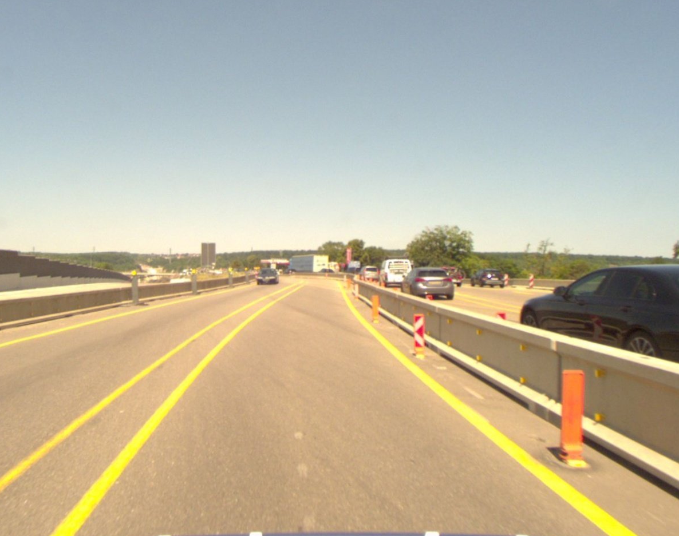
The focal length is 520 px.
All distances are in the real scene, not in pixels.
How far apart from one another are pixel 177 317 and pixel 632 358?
43.2 ft

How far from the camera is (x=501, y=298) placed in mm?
25951

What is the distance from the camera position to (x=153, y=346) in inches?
414

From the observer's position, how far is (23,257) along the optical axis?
6547cm

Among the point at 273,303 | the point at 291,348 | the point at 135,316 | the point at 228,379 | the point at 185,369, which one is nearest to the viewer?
the point at 228,379

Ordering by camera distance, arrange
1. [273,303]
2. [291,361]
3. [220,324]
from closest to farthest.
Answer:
1. [291,361]
2. [220,324]
3. [273,303]

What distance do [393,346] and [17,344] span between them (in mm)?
8320

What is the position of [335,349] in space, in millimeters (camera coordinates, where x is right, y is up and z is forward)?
(-232, -1621, 10423)

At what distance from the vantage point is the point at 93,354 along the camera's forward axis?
9567mm

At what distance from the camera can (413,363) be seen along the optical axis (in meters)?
8.84

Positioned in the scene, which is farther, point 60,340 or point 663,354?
point 60,340

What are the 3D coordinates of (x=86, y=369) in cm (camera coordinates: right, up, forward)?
(-429, -168, 805)

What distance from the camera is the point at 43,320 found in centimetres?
1426

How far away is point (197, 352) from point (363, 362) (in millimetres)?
3256

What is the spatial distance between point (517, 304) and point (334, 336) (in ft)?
41.3

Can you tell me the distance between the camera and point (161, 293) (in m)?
24.9

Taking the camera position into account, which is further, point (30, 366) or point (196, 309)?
point (196, 309)

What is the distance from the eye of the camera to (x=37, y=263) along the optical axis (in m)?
72.7

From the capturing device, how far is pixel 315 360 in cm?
910

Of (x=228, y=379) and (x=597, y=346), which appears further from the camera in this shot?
(x=597, y=346)

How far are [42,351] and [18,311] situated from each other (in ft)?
14.8

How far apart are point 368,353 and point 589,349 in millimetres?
3559

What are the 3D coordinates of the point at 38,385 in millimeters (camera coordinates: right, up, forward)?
(-4405, -1702, 6877)
